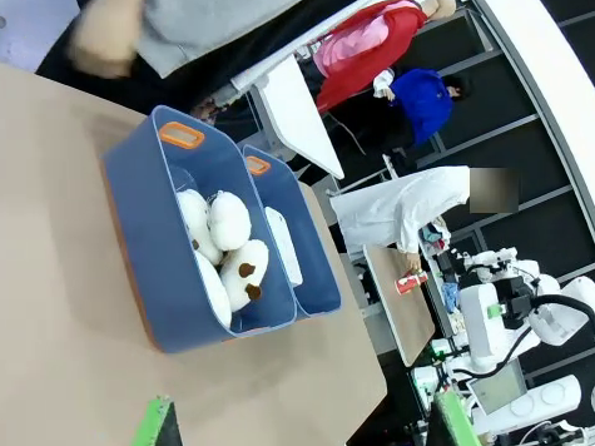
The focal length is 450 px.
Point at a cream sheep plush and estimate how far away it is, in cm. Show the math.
Position in the image: (244, 267)
Endpoints: (235, 311), (250, 240)
Apparent size = sqrt((250 - 235)^2 + (311 - 240)^2) = 73 px
Real size ≈ 9.0 cm
Distance from the camera = focal length * real size / apparent size = 450 * 9.0 / 73 = 55.5 cm
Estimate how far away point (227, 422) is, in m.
0.53
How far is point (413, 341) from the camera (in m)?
2.14
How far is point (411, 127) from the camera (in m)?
2.98
